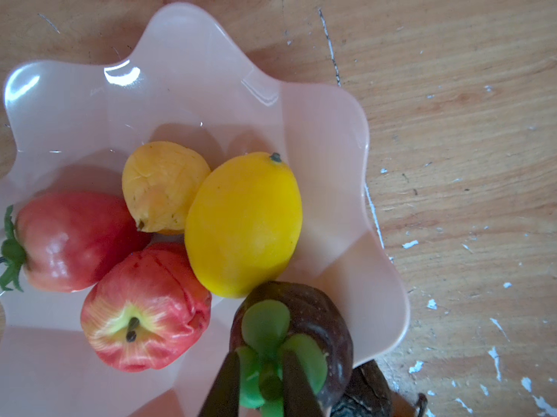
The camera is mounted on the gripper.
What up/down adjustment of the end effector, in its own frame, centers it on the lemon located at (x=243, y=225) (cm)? Up: 3.1 cm
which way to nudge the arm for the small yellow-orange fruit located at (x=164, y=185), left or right Left
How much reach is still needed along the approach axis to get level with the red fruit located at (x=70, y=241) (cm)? 6.1 cm
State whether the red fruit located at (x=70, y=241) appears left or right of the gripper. Left
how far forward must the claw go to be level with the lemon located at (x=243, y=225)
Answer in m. 0.045 m
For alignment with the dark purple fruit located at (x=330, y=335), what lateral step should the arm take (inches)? Right: 1.1 in
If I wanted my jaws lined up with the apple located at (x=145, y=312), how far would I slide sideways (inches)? Left: 2.3 in
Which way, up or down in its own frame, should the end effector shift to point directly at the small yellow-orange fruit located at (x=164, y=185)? Up
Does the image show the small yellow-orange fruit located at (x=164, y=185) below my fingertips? No
